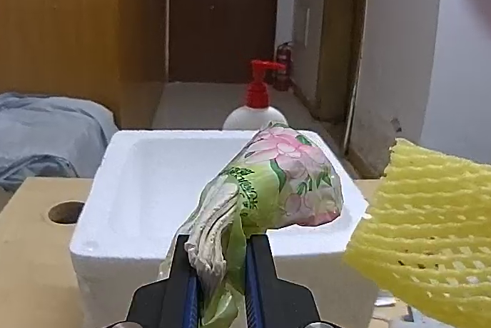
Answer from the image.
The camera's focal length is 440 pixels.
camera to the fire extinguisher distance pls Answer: I'd say 413 cm.
